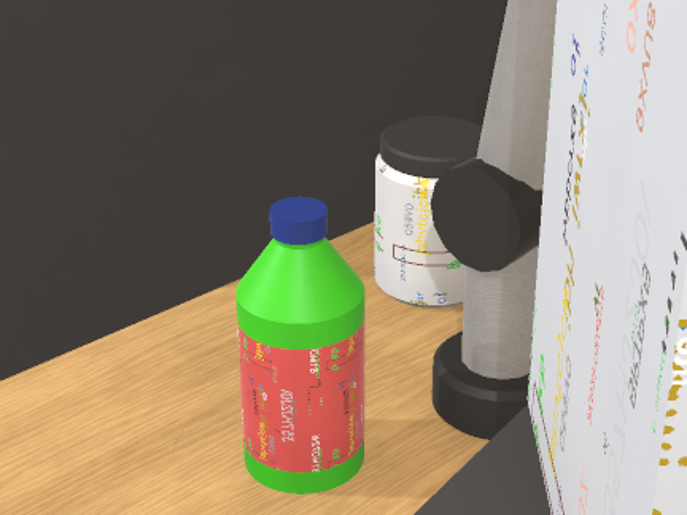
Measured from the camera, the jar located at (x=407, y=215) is 85.0 centimetres away.
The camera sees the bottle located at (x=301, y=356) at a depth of 66.9 centimetres.
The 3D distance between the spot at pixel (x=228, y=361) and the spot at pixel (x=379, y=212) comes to 14.5 centimetres.
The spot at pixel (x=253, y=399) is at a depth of 69.6 centimetres.
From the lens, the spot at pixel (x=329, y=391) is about 68.4 centimetres away.
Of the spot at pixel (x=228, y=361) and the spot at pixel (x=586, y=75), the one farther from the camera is the spot at pixel (x=228, y=361).
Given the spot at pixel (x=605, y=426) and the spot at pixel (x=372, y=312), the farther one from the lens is the spot at pixel (x=372, y=312).
